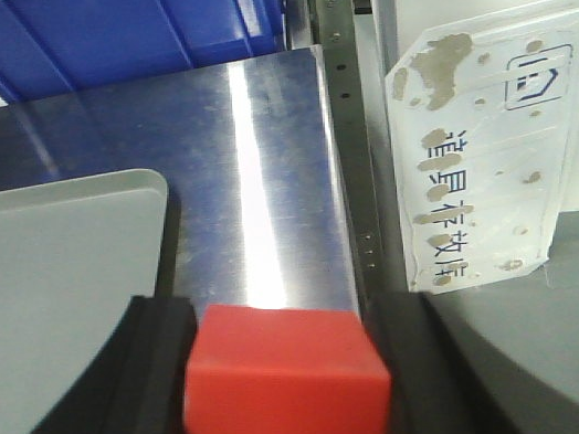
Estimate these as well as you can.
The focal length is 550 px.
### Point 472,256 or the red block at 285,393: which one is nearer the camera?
The red block at 285,393.

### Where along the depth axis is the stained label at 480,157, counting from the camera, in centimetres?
94.6 cm.

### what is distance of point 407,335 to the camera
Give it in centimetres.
10.2 cm.

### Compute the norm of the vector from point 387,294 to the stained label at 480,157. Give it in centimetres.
89.6 cm.

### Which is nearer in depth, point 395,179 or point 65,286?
Point 65,286.

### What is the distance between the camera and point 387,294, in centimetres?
11.3 cm.

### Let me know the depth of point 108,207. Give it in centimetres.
45.2 cm.

